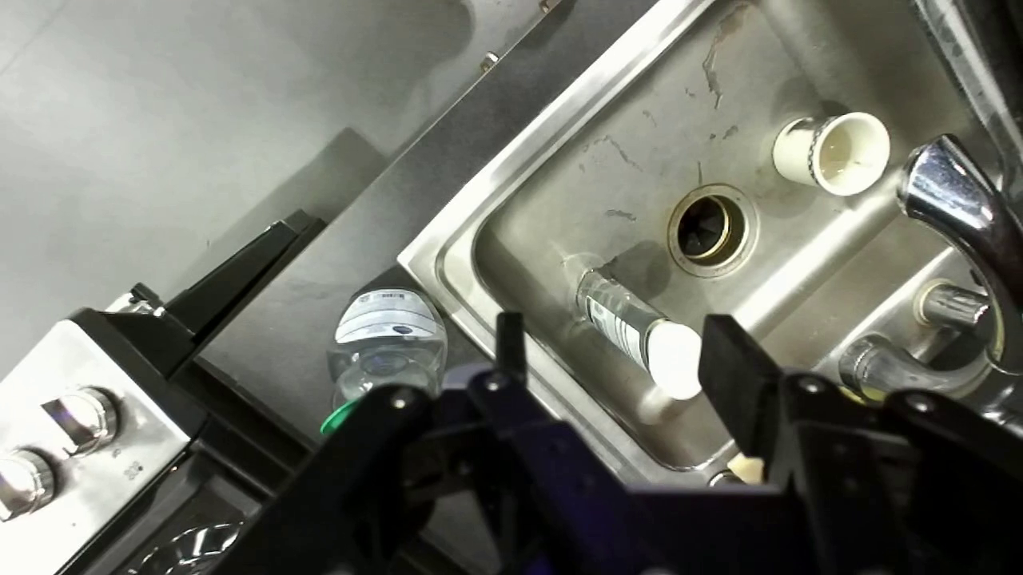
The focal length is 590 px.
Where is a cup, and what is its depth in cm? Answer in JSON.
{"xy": [833, 150], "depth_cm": 63.1}
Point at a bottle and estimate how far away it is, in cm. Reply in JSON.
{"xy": [388, 344], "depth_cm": 39.2}
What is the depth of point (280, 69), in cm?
128.2
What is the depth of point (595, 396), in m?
0.610
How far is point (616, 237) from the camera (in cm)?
68.9
